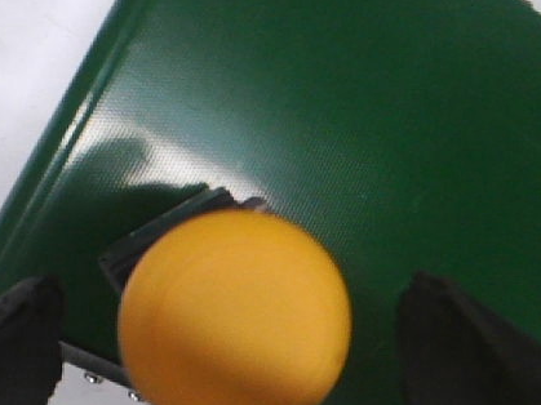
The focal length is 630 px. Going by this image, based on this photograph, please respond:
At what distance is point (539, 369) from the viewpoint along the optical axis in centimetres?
8.6

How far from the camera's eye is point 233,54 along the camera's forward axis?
17.7 cm

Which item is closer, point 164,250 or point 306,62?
point 164,250

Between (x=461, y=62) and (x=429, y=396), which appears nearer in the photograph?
(x=429, y=396)

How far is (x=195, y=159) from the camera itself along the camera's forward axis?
17.6cm

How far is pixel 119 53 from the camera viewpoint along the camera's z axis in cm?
16.9

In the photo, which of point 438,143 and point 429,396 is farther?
point 438,143

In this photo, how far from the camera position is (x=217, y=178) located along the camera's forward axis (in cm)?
17.8

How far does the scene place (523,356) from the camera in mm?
89

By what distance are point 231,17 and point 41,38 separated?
9.1 cm

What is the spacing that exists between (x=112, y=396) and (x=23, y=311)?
0.153m

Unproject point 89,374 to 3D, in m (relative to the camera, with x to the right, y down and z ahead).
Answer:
(-0.051, 0.048, 0.178)

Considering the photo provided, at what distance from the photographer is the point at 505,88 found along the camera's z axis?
0.200m

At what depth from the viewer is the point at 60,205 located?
0.166 m

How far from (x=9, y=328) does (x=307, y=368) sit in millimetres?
49

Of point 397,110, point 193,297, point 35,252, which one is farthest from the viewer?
point 397,110

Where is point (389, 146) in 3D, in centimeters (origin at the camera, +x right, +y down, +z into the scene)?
(3.5, -1.7, 19.1)

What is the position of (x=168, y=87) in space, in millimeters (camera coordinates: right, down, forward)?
(-28, -32, 172)

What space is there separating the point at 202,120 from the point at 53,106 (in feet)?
0.275

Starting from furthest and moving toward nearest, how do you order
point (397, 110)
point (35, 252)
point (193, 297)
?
point (397, 110), point (35, 252), point (193, 297)

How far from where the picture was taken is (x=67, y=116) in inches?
6.63

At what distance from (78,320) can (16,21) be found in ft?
0.396

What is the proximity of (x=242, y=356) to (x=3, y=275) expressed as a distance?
0.086 m
